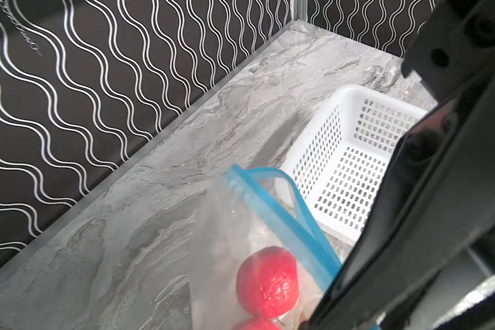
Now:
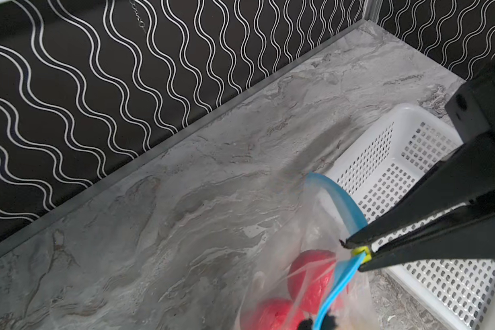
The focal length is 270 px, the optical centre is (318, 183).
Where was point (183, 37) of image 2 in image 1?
[100, 64]
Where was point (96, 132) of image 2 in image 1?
[18, 185]
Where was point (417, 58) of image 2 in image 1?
[351, 45]
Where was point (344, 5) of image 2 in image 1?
[270, 9]
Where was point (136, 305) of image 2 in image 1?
out of view
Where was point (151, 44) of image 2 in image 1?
[64, 77]
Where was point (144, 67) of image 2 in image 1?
[62, 103]
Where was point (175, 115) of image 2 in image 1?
[111, 149]
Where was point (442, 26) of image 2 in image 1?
[367, 11]
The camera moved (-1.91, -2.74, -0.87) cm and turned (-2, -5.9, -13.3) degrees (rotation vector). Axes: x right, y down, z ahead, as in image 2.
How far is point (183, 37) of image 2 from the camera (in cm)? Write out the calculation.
Match in image 1: (100, 64)
Lens distortion: small, but non-square pixels can throw off triangulation
Estimated depth ≈ 44.8 cm
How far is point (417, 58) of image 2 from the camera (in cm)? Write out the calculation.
Match in image 1: (351, 45)
Lens distortion: small, but non-square pixels can throw off triangulation
Estimated depth ≈ 73.1 cm
